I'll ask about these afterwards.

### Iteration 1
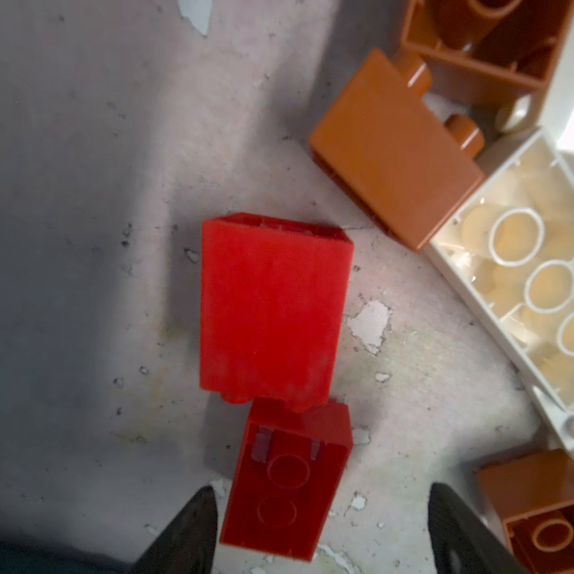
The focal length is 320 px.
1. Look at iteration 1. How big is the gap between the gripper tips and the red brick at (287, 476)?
Around 1.1 cm to the red brick at (287, 476).

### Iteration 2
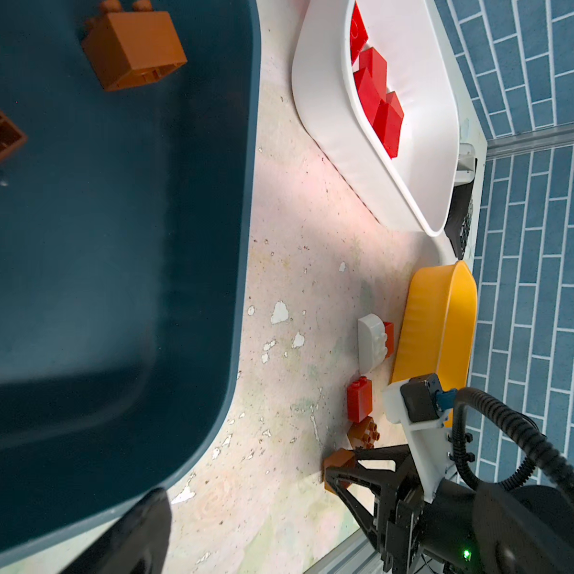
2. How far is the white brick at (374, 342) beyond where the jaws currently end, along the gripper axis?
25.6 cm in the pointing direction.
